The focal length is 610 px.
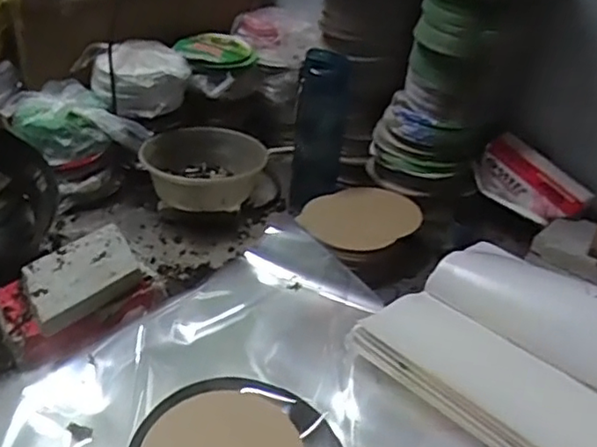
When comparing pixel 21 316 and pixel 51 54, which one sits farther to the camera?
pixel 51 54

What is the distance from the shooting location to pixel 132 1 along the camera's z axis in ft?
3.532

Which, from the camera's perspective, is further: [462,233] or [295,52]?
[295,52]

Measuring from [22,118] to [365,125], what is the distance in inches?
22.15

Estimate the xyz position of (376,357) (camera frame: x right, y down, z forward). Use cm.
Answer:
(8.8, 15.4, 71.6)

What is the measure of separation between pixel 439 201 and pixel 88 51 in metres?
0.640

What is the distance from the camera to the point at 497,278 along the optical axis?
2.709 feet

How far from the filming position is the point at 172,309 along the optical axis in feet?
2.543

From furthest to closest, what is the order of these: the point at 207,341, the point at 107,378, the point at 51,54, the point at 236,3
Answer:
the point at 236,3 > the point at 51,54 > the point at 207,341 > the point at 107,378

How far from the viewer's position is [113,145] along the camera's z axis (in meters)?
0.971

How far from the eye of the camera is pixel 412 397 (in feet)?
2.296

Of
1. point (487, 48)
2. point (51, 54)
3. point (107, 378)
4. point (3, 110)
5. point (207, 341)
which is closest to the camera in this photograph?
point (107, 378)

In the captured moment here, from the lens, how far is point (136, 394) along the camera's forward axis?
2.297 feet

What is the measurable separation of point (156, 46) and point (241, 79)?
161 millimetres

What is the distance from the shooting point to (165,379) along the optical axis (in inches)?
28.93

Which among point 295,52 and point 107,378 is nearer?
point 107,378

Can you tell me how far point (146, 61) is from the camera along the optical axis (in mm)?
995

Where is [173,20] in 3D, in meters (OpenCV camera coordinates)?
(-0.242, -0.394, 1.154)

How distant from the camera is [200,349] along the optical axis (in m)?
0.768

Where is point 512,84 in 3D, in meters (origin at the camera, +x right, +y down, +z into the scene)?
(0.305, -0.200, 0.908)

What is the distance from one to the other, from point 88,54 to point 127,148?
0.194 meters

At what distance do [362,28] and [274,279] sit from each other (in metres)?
0.404

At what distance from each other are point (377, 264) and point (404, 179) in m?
0.175
